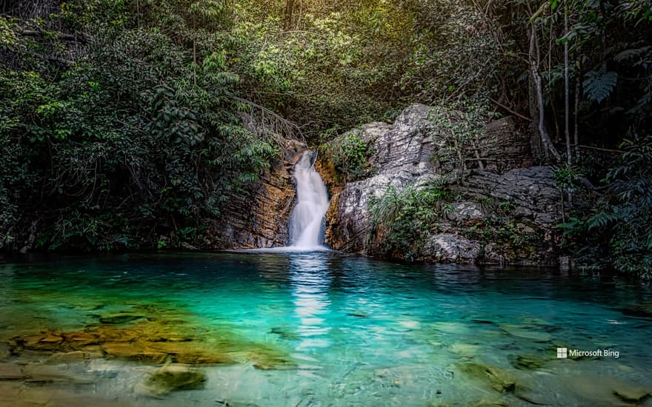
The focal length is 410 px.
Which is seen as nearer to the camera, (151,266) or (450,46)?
(151,266)

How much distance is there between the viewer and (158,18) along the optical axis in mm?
11438

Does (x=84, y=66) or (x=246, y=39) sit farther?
(x=246, y=39)

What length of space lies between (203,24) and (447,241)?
965cm

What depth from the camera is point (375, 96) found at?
657 inches

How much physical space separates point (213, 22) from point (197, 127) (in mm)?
4586

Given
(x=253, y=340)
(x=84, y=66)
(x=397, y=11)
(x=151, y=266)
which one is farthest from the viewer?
(x=397, y=11)

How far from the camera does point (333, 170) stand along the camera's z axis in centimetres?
1254

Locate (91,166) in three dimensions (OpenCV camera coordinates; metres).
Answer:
(-5.47, -0.87, 9.57)

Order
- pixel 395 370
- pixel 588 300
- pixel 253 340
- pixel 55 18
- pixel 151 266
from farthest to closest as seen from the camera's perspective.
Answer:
pixel 55 18
pixel 151 266
pixel 588 300
pixel 253 340
pixel 395 370

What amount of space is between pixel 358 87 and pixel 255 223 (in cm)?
706

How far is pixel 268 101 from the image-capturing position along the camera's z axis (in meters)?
14.5

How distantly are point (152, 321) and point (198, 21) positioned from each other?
11.2m

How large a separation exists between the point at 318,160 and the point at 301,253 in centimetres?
429

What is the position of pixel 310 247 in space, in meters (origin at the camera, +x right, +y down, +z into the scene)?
(-0.44, 1.21, 11.23)

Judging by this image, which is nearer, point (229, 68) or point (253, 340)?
point (253, 340)

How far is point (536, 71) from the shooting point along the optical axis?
9.08m

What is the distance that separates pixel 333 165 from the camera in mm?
12492

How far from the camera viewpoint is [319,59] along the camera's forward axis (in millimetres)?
13977

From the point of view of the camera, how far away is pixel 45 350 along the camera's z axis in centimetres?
264

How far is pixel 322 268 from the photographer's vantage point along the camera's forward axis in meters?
7.12

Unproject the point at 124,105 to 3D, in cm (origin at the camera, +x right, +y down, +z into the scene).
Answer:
(-467, -227, 948)

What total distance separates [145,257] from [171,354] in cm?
701
